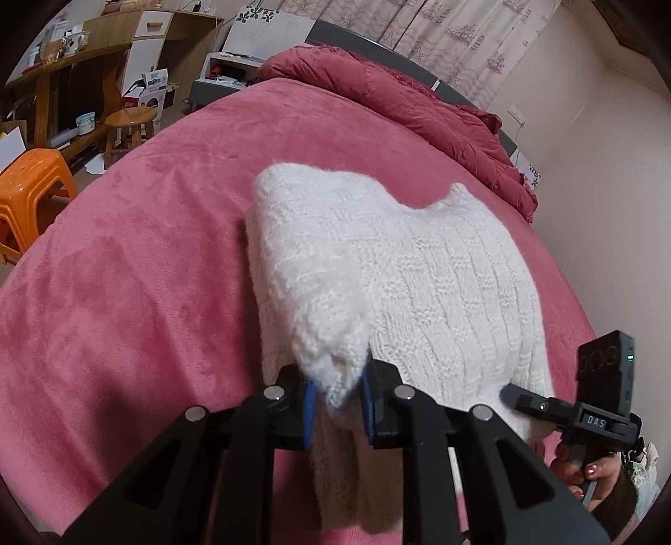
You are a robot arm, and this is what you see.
Question: distance from camera to the surface at column 519, row 107? Measure in centimetres. Round it.
Answer: 141

Question: how far away is the surface at column 278, row 140 from the camera in this shot
Measure in centimetres. Round it.
Answer: 31

Question: What's the depth of the surface at column 302, row 407 in this frame? Measure in centimetres. Round it.
Answer: 8

Question: The surface at column 323, row 243 — depth? Measure in centimetres. Round it.
Answer: 13

Question: Distance from camera: which is greater, the surface at column 231, row 129 or the surface at column 552, row 318?
Answer: surface at column 552, row 318

Question: how far apart the surface at column 231, row 129 and the surface at column 546, row 305
Measure in centimetres. Round it.
Answer: 71

